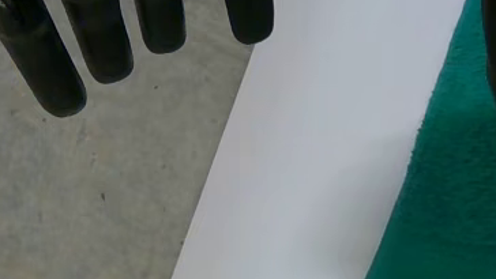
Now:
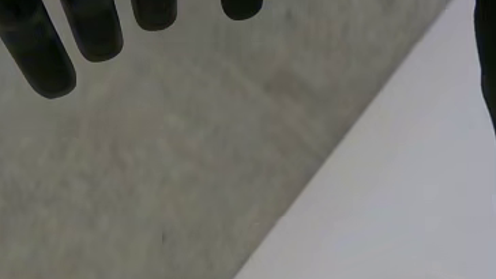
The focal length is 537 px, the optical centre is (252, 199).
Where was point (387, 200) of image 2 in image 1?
[328, 55]
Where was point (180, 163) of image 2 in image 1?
[93, 109]
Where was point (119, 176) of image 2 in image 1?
[28, 143]
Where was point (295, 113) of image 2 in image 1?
[200, 17]
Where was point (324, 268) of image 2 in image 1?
[284, 154]
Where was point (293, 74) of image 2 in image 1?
out of view
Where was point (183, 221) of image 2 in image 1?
[118, 170]
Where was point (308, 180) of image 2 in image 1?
[238, 85]
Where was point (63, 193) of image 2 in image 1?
out of view
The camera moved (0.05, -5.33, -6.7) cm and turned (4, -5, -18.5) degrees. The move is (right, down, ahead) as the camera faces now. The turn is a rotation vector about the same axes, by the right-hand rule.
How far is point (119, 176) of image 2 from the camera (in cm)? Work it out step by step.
In image 1: (28, 143)
Lens distortion: small
Without the rotation = (28, 143) rotated by (-4, 5, 18.5) degrees = (104, 123)
Disparity in y = 123 − 176 = -53 px
Pixels from centre = 123 − 199 = -76 px
Depth = (focal length × move down − pixels from centre × move ahead) / disparity = (537 × (-5.33) − (-76) × (-6.7)) / (-53) = (-2862.21 − 509.2) / (-53) = -3371.41 / (-53) = 63.6 cm
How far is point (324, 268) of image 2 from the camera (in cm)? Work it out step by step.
In image 1: (284, 154)
Lens distortion: small
Without the rotation = (284, 154) rotated by (-4, 5, 18.5) degrees = (337, 211)
Disparity in y = 211 − 268 = -57 px
Pixels from centre = 211 − 199 = 12 px
Depth = (focal length × move down − pixels from centre × move ahead) / disparity = (537 × (-5.33) − 12 × (-6.7)) / (-57) = (-2862.21 − (-80.4)) / (-57) = -2781.81 / (-57) = 48.8 cm
